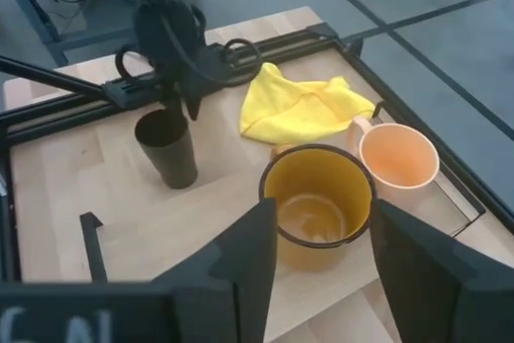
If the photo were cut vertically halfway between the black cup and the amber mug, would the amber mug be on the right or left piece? Right.
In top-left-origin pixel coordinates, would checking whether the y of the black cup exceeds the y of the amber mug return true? No.
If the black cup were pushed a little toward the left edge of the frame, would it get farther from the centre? Yes.
